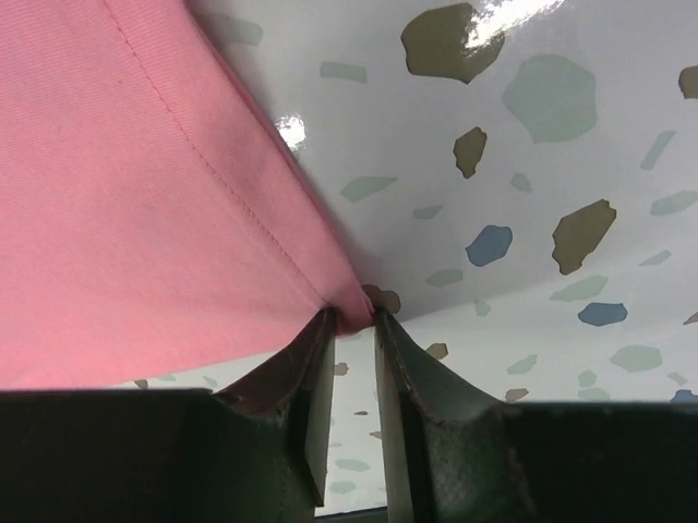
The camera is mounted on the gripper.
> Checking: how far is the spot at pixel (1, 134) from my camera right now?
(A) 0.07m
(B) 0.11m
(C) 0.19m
B
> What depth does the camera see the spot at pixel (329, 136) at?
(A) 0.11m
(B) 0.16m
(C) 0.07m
A
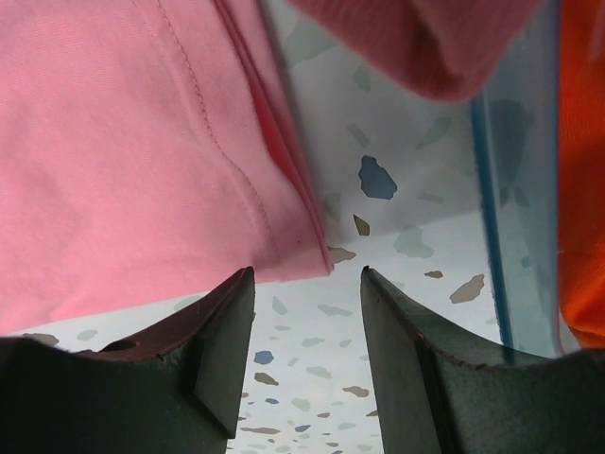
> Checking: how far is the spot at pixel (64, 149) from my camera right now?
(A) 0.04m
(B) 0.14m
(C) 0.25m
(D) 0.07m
B
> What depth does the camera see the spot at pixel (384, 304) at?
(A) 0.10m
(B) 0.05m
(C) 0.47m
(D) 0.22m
A
